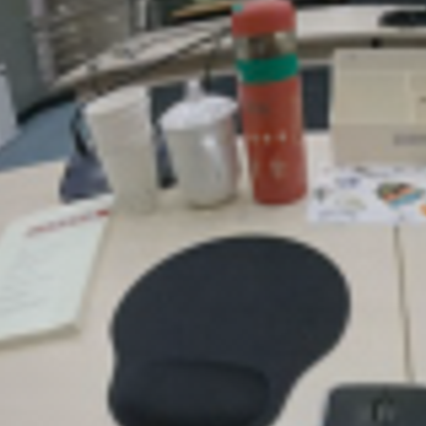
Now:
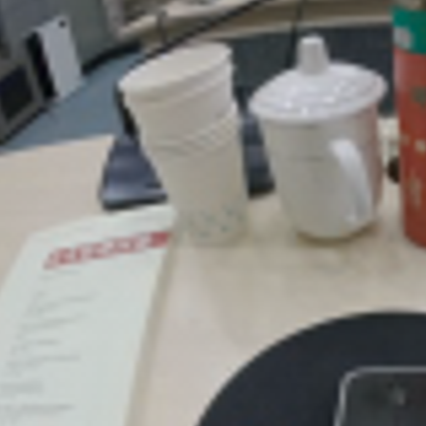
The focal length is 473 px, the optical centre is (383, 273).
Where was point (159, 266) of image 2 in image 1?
[103, 227]
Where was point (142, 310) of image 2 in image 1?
[93, 247]
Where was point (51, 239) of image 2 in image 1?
[28, 220]
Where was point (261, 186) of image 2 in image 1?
[168, 180]
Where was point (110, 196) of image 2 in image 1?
[71, 190]
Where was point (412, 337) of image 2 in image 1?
[248, 245]
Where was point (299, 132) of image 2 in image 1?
[185, 135]
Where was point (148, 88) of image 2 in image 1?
[101, 112]
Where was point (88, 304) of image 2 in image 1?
[57, 250]
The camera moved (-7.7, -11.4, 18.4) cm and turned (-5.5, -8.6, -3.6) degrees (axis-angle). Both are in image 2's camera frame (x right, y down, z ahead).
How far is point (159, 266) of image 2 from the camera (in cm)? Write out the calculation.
In image 1: (103, 227)
Lens distortion: too large to triangulate
Depth by eye ≈ 32.6 cm
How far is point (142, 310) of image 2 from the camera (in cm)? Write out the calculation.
In image 1: (93, 247)
Lens distortion: too large to triangulate
Depth by eye ≈ 29.3 cm
